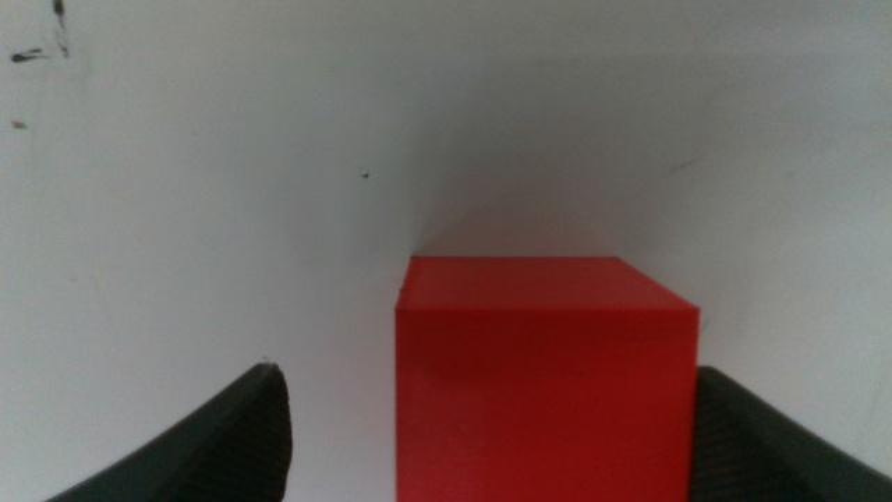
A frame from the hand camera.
How far should the hand move laterally to line up with the red cube at (x=542, y=377)?
right: 1.0 centimeters
Say whether I should move up or down, in my camera's view, to point at the red cube at (x=542, y=377).
up
